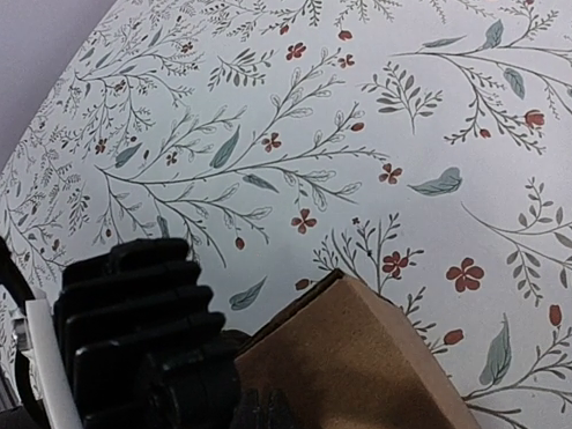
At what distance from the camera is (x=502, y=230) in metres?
0.171

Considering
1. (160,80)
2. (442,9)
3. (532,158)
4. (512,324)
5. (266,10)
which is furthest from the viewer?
(160,80)

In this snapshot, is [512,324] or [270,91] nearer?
[512,324]

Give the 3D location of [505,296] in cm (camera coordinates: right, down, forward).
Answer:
(10.1, 3.8, 16.0)

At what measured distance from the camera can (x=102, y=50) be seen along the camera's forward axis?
0.441 m

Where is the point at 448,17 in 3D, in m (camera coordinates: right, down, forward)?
(0.112, -0.130, 0.227)

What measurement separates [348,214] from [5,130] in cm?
54.4

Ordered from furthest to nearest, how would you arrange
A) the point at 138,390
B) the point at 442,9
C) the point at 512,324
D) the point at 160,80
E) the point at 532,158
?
the point at 160,80 > the point at 442,9 > the point at 532,158 > the point at 512,324 > the point at 138,390

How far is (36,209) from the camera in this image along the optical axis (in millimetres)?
369

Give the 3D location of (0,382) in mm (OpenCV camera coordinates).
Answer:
(-282, 172, 297)

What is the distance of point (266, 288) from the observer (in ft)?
0.710

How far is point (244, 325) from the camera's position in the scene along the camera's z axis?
214 millimetres

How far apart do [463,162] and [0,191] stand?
1.782 feet

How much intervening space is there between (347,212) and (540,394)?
13.6 cm

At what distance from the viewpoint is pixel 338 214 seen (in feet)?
0.701

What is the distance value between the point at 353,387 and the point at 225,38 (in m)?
0.312

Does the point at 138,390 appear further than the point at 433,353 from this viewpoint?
No

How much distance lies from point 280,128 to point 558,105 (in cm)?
17.3

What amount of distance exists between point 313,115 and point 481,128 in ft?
0.345

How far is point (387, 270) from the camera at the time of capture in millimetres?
190

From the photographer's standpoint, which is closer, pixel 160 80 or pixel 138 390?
pixel 138 390

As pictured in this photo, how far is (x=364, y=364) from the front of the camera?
0.093 m

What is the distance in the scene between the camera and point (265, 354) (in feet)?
0.350
